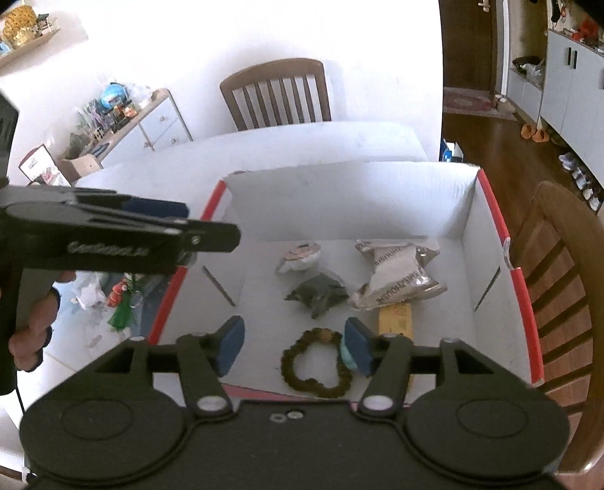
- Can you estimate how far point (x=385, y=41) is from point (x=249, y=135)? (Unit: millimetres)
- Straight line: 795 mm.
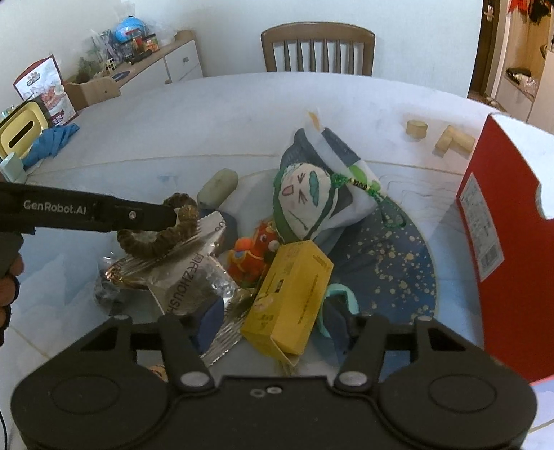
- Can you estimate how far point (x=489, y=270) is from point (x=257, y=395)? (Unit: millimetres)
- Straight line: 211 mm.
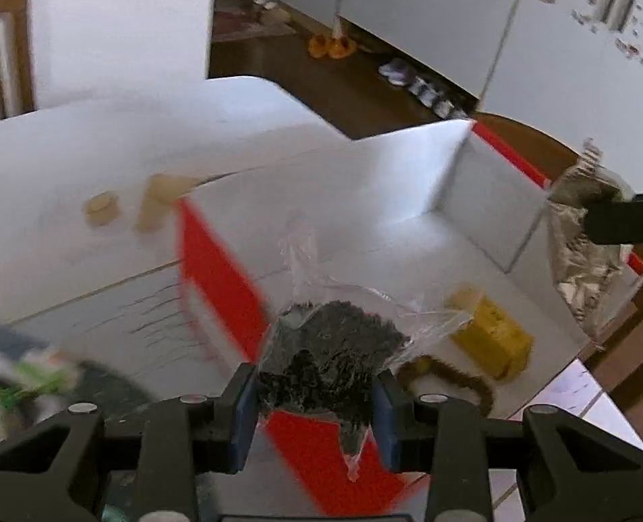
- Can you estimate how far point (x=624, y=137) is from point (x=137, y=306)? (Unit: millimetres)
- Straight line: 1786 mm.
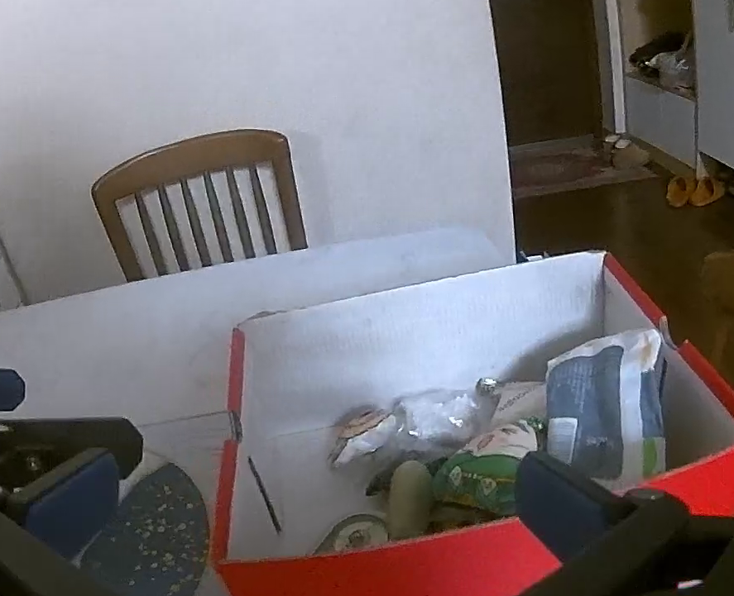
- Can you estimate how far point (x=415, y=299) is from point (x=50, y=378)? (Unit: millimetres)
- Straight line: 419 mm.
